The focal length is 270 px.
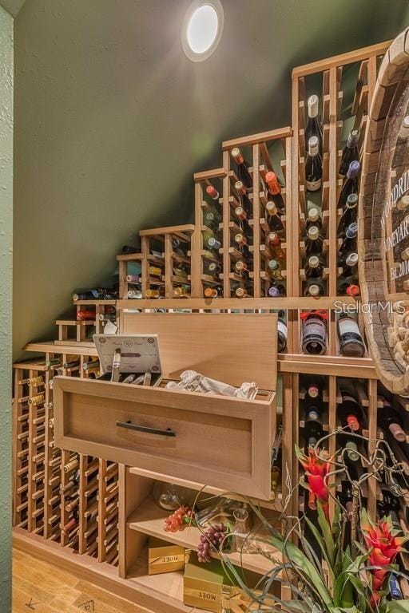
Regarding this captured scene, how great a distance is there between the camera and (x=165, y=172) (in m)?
1.31

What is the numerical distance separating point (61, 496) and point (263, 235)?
1666mm

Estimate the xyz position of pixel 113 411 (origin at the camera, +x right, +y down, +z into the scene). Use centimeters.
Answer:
(-23, 26, 67)

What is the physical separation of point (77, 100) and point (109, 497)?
1663 millimetres

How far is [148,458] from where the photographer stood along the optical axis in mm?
633

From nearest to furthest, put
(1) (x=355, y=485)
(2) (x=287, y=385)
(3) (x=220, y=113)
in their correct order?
(1) (x=355, y=485), (2) (x=287, y=385), (3) (x=220, y=113)

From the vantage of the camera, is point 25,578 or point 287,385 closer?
point 287,385

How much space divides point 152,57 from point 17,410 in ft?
5.62

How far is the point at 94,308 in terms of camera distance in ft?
5.21

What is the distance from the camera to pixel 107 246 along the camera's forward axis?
1414 mm

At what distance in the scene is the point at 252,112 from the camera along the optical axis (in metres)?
1.26

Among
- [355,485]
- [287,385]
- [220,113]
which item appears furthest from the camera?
[220,113]

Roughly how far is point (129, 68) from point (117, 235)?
0.70 m

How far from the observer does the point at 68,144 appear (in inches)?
36.4

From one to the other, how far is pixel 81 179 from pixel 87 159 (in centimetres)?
9

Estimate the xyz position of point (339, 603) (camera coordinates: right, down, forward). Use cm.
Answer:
(21, 45, 42)

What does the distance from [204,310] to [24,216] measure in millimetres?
761

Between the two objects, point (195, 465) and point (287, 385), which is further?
point (287, 385)

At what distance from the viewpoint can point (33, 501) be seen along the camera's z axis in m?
1.48

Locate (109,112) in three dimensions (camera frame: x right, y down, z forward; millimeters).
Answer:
(-322, -654, 921)

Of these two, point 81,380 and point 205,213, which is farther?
point 205,213

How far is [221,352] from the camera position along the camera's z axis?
2.98ft

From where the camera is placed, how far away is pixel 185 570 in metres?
1.02
